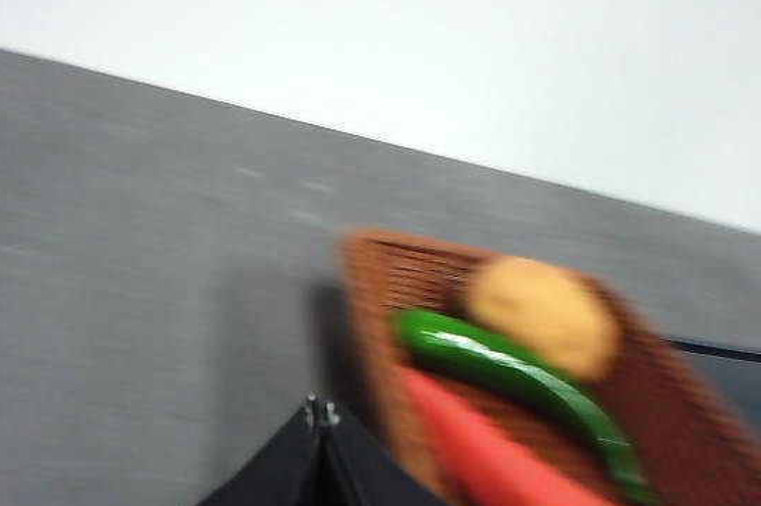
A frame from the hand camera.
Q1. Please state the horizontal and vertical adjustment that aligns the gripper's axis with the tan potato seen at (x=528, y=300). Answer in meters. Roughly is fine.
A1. 0.12m to the right, 0.06m down

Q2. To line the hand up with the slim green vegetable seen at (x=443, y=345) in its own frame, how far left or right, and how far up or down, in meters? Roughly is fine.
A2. 0.07m to the right, 0.08m down

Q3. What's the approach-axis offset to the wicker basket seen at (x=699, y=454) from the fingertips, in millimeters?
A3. 163mm

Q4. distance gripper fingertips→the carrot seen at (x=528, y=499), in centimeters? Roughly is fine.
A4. 17cm

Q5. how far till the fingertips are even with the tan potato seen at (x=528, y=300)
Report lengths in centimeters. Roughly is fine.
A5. 23cm

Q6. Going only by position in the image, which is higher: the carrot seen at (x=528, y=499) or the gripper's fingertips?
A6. the gripper's fingertips

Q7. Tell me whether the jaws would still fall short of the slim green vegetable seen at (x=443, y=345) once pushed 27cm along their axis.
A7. no

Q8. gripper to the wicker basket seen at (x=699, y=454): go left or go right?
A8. right

